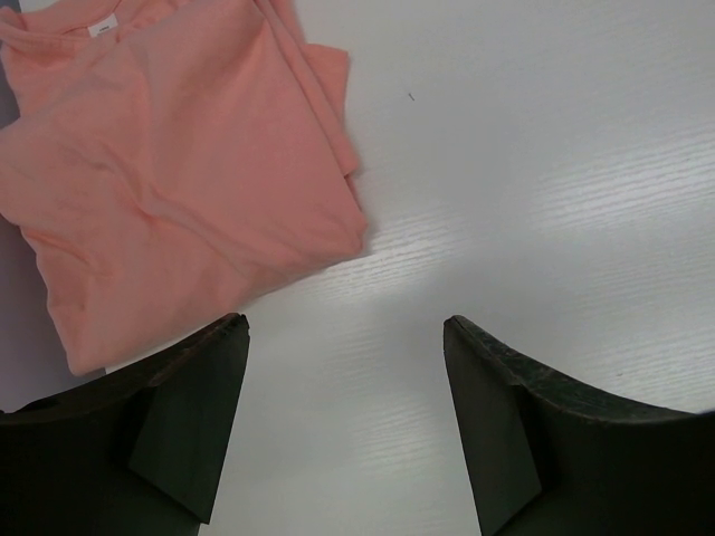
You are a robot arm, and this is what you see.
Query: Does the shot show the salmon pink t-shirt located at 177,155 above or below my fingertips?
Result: above
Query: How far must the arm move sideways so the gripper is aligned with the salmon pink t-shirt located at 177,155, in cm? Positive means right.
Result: -11.6
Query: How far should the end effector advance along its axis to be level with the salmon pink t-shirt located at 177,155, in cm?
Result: 16.3
